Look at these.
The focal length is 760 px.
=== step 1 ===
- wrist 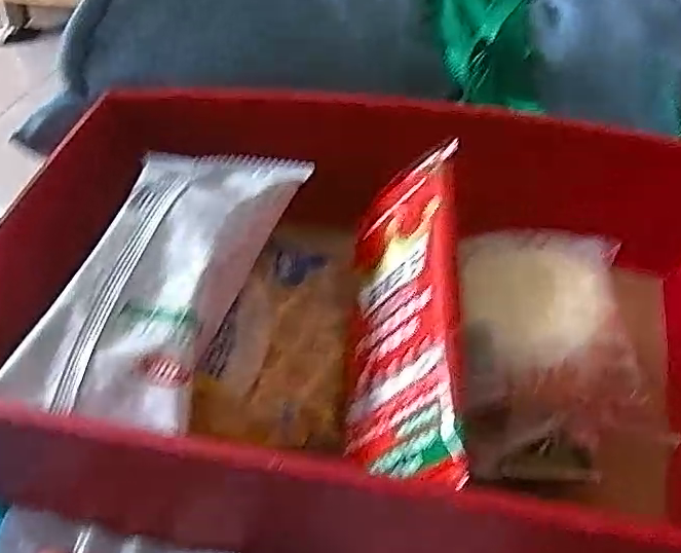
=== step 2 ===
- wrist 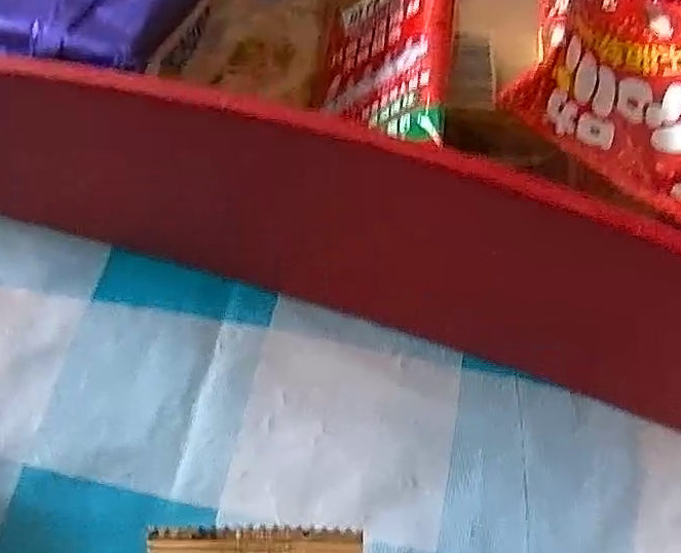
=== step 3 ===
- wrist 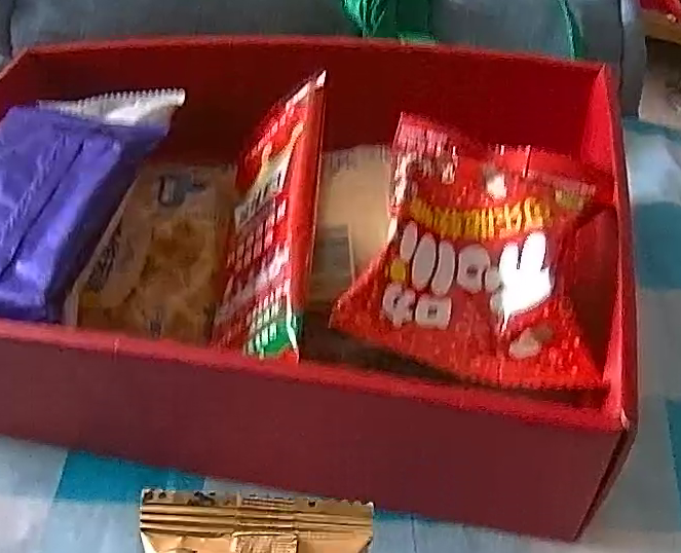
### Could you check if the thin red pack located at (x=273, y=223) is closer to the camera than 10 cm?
No.

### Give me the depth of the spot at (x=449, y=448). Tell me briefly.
Estimated at 21.0 cm.

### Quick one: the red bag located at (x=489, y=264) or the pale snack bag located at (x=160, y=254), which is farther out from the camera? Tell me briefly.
Looks like the pale snack bag.

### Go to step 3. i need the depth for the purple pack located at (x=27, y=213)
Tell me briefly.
25.5 cm.

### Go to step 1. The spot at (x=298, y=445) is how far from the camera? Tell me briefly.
It's 25.2 cm away.

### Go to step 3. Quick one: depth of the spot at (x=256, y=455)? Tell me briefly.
Maybe 23.8 cm.

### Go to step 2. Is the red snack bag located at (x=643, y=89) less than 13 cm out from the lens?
No.

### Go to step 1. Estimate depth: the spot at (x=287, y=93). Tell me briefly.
Roughly 33.0 cm from the viewpoint.

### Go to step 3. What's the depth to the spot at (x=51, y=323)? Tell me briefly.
Approximately 23.5 cm.

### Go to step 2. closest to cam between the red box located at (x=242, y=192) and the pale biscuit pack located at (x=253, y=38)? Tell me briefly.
The nearer one is the red box.

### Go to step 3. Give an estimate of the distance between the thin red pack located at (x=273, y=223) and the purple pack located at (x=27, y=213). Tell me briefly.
Estimated: 8.7 cm.

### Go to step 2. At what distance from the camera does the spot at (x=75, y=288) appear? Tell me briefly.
I'd say 22.6 cm.

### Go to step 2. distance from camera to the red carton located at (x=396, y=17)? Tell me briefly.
I'd say 22.6 cm.

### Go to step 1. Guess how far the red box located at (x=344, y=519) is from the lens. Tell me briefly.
Around 20.3 cm.

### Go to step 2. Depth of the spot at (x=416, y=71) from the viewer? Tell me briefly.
20.1 cm.

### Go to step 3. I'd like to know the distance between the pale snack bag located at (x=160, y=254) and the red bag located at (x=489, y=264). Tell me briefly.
~13.0 cm

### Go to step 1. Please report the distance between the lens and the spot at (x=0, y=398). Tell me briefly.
It's roughly 23.2 cm from the lens.

